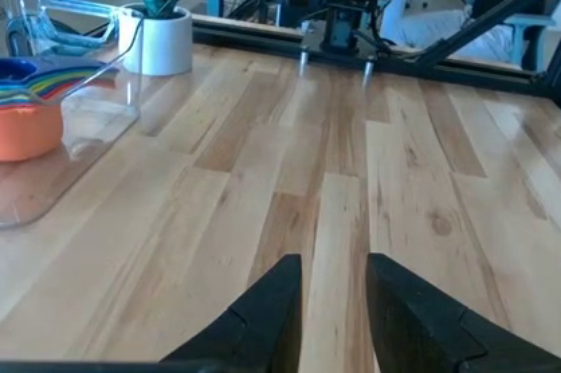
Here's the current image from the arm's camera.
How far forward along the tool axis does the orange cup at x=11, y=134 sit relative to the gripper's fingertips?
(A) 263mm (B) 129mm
A
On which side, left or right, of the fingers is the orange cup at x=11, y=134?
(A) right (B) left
B
